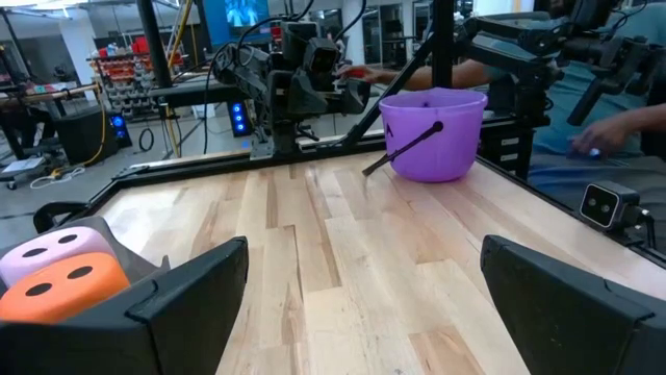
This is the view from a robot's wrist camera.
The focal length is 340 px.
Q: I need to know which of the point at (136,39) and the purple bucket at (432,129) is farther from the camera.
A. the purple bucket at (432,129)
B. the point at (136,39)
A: B.
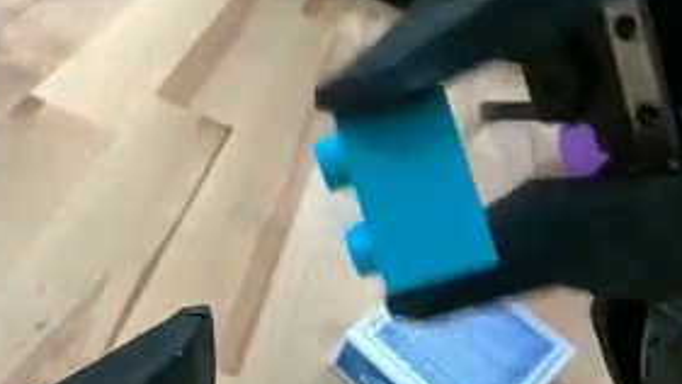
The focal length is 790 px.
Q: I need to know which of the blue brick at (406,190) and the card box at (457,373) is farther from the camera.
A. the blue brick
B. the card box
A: B.
